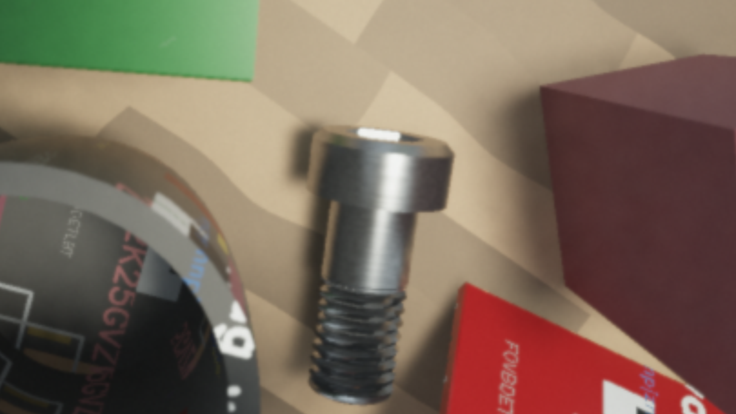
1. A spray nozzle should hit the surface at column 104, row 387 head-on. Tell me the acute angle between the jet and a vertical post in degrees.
80
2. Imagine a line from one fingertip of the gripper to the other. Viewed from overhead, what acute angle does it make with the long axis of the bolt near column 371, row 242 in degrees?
82
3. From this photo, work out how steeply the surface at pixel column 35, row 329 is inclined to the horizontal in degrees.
0
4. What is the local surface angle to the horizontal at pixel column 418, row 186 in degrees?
22
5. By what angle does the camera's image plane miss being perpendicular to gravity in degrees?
14
